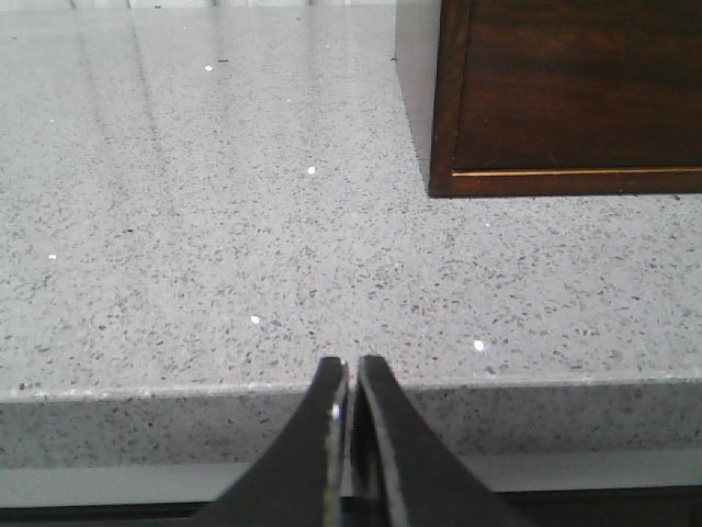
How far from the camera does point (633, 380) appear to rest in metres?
0.18

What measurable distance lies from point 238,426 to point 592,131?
0.21 meters

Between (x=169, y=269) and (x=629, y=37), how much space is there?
0.741ft

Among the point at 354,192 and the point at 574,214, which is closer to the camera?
the point at 574,214

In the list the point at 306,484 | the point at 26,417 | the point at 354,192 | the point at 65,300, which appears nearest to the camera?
the point at 306,484

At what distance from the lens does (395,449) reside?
7.8 centimetres

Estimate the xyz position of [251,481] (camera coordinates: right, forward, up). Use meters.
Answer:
(-0.013, 0.069, -0.031)

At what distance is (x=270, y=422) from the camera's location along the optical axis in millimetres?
190

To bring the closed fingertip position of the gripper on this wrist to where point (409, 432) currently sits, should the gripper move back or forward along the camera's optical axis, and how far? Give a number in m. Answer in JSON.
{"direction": "back", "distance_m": 0.033}

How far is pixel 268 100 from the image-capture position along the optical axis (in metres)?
0.42

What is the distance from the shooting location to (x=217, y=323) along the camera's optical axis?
0.697ft

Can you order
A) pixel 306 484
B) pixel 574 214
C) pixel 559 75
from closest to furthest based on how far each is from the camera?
pixel 306 484 < pixel 559 75 < pixel 574 214

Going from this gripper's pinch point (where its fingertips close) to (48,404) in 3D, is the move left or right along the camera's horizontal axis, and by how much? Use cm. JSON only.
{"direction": "left", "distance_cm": 10.3}

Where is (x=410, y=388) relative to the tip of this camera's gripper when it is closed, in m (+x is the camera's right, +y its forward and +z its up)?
(0.020, 0.068, -0.017)

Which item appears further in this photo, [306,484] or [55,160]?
[55,160]

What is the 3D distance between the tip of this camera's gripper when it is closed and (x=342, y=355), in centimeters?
8.0

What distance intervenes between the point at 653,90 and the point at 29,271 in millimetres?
294

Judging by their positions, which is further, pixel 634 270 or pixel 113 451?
pixel 634 270

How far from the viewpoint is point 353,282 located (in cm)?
23.0

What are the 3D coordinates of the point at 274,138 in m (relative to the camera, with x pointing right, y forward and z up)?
(-0.051, 0.361, 0.068)

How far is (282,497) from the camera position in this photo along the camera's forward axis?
6.6 centimetres

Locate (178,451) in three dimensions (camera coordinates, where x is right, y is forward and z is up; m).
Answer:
(-0.063, 0.197, -0.076)

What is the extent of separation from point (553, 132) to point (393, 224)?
3.51 inches

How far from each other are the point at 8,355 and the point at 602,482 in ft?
0.74

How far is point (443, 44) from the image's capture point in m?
0.24

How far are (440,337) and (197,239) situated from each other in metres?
0.13

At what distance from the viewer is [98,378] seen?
0.19 meters
